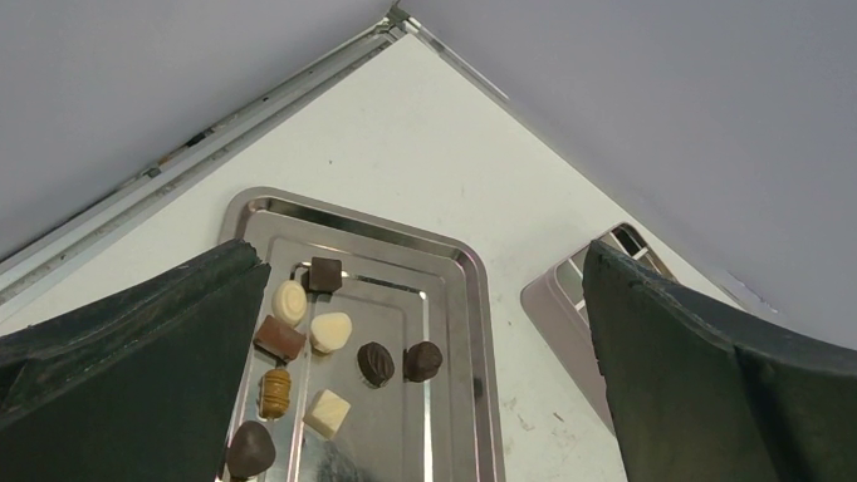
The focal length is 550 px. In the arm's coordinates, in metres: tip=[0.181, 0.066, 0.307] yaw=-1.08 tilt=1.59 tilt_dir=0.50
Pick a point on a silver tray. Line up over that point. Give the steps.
Silver tray: pixel (417, 432)
Going straight down, the gripper lands at: (208, 476)
Gap right in the picture ~ 0.151 m
Gap up in the picture ~ 0.050 m
Picture right, in the arm's axes = (cos(yaw), sin(yaw)) = (cos(-1.08), sin(-1.08)) = (0.471, -0.882)
Picture up, in the arm's axes = (-sin(yaw), cos(yaw)) = (0.882, 0.471)
Move = gap right * picture right + gap up * picture up = 0.151 * (0.471, -0.882) + 0.050 * (0.882, 0.471) = (0.115, -0.110) m
New position = tip + move = (0.181, 0.066) + (0.115, -0.110) = (0.296, -0.044) m
Distance to move = sqrt(0.115**2 + (-0.110)**2) = 0.159 m
Lined up to begin with (within 0.02 m)? 0.159 >= 0.02, so no
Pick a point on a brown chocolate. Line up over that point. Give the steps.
Brown chocolate: pixel (277, 338)
Going straight down, the gripper lands at: (208, 476)
Gap right in the picture ~ 0.021 m
Gap up in the picture ~ 0.093 m
Picture right, in the arm's axes = (cos(yaw), sin(yaw)) = (cos(-1.08), sin(-1.08)) = (0.471, -0.882)
Picture up, in the arm's axes = (-sin(yaw), cos(yaw)) = (0.882, 0.471)
Move = gap right * picture right + gap up * picture up = 0.021 * (0.471, -0.882) + 0.093 * (0.882, 0.471) = (0.092, 0.025) m
New position = tip + move = (0.181, 0.066) + (0.092, 0.025) = (0.273, 0.091) m
Distance to move = sqrt(0.092**2 + 0.025**2) = 0.095 m
Lined up to begin with (within 0.02 m)? 0.095 >= 0.02, so no
